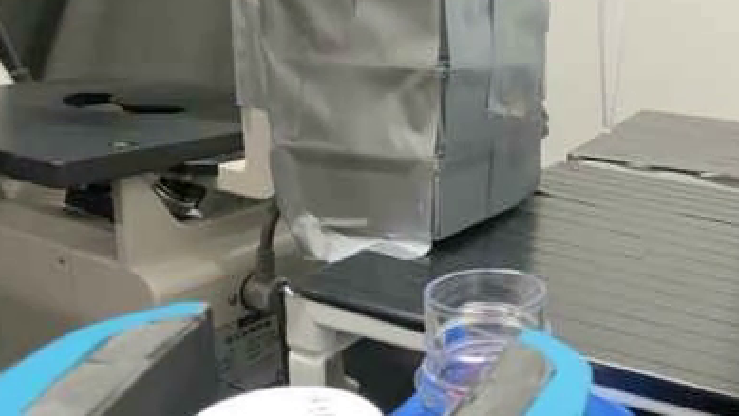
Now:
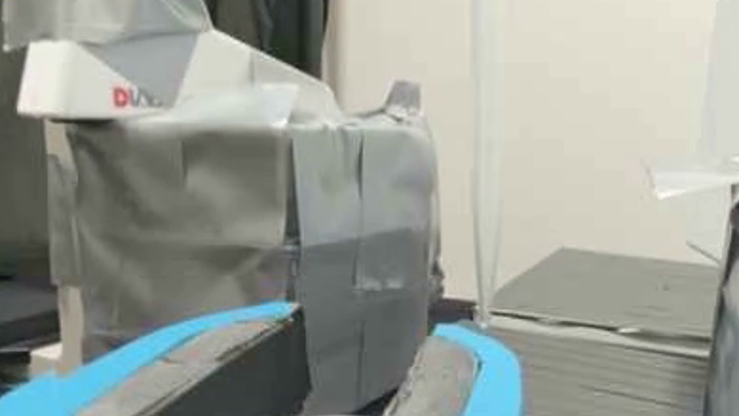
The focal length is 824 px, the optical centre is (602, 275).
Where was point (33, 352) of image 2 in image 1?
[221, 165]
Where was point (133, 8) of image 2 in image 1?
out of view
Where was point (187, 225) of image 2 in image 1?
[356, 49]
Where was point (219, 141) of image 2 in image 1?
out of view
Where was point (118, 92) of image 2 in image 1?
out of view
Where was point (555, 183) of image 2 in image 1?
[632, 55]
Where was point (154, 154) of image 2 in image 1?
out of view
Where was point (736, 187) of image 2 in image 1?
out of view
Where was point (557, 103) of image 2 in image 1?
out of view
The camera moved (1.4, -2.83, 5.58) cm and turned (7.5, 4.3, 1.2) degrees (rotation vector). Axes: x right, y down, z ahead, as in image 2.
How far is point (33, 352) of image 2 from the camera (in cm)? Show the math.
Same point in image 1: (221, 165)
Lens distortion: too large to triangulate
Depth by eye ≈ 34.1 cm
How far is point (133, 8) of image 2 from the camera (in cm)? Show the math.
Same point in image 1: out of view, so can't triangulate
Depth by eye ≈ 28.7 cm
